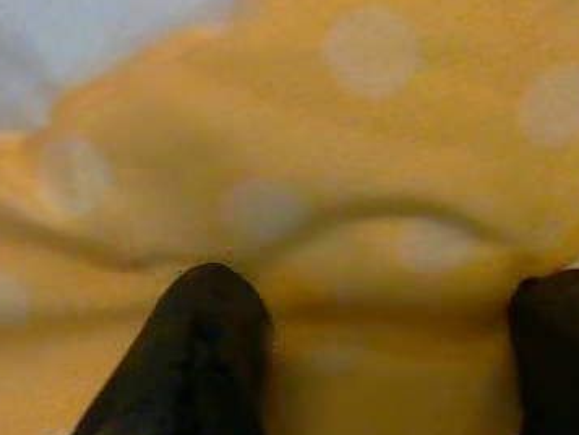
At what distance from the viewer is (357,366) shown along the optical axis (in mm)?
95

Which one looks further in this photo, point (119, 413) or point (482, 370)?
point (482, 370)

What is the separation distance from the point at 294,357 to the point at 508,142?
4.3cm

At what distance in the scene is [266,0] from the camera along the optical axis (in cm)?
9.1

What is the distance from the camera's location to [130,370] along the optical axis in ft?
0.235

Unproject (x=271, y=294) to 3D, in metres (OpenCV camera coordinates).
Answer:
(-0.002, 0.011, 0.096)

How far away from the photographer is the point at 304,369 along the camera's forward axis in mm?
96

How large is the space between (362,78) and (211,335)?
0.125 feet

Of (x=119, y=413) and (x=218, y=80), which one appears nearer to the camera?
(x=119, y=413)

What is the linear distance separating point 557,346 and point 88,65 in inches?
3.33

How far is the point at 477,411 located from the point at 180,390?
0.150 ft

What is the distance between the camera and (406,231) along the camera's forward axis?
88mm

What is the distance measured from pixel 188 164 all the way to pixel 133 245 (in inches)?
0.63

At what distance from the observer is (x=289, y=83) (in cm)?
8.8

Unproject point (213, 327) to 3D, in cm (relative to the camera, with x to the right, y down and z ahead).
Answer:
(-0.9, 1.3, 7.6)

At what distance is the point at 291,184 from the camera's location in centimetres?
9.0

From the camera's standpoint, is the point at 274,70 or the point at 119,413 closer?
the point at 119,413

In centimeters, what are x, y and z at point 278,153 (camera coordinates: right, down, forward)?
(-0.1, -0.8, 8.9)

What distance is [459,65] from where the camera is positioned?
0.280 feet

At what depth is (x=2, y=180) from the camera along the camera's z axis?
105 mm

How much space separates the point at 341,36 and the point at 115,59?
1.65 inches
